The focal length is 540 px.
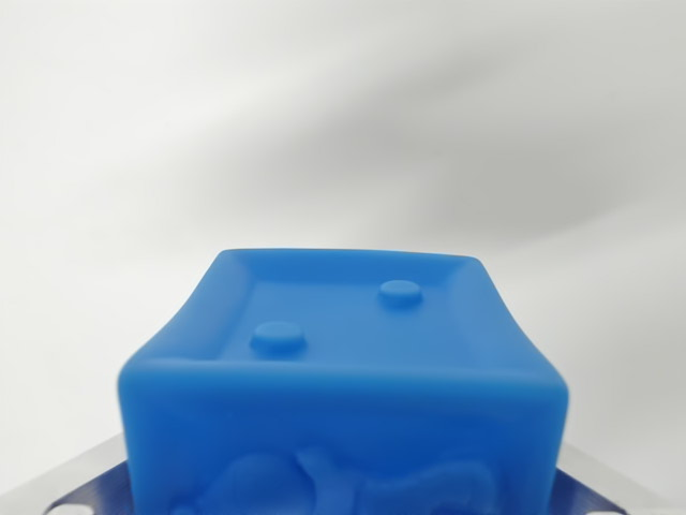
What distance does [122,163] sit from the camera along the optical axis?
0.737 ft

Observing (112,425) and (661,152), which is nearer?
(661,152)

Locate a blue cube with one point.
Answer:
[343,365]

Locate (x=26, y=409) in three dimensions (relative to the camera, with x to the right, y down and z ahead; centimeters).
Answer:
(-15.5, 7.1, 26.0)

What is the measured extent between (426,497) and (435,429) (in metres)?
0.011

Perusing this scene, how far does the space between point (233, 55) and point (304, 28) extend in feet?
0.097

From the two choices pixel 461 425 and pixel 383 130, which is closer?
pixel 461 425

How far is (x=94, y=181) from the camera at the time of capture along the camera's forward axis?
0.745ft

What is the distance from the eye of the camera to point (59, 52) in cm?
21.2

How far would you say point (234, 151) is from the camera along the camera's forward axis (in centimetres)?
22.3

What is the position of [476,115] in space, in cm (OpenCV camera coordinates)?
(5.0, -5.7, 21.7)

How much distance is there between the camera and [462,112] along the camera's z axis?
0.710 ft

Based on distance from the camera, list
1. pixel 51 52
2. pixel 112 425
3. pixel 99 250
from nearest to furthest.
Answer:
pixel 51 52 → pixel 99 250 → pixel 112 425

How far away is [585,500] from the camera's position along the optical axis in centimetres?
8.6

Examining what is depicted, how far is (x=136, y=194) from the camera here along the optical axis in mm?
229

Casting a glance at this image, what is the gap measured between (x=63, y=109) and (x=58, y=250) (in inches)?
2.35

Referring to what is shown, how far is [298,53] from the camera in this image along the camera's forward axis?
21.1cm
